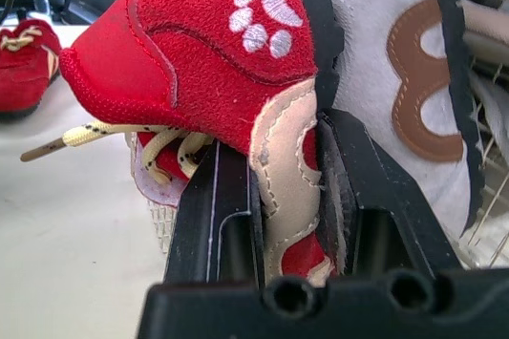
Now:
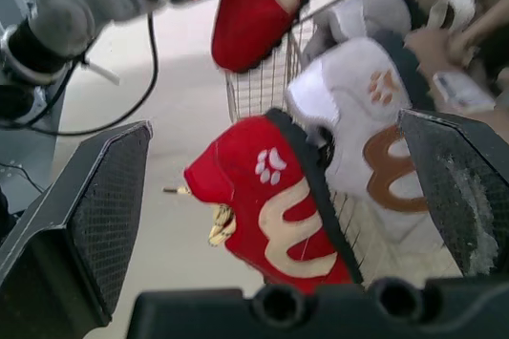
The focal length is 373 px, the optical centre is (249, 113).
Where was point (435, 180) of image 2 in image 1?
on the gripper
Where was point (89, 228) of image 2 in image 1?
on the gripper
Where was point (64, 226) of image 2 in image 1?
on the gripper
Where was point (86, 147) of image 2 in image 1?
on the gripper
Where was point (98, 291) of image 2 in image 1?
on the gripper
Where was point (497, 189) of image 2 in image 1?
on the gripper
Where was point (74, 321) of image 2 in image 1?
on the gripper
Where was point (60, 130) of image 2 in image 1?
out of view
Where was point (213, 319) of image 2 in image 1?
on the gripper
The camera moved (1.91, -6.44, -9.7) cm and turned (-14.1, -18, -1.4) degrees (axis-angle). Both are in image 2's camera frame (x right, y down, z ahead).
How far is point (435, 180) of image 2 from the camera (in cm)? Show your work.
In image 1: it moves with the camera, so can't triangulate
Estimated depth ≈ 8.6 cm
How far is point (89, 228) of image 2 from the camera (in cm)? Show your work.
In image 1: it moves with the camera, so can't triangulate
Estimated depth ≈ 6.5 cm
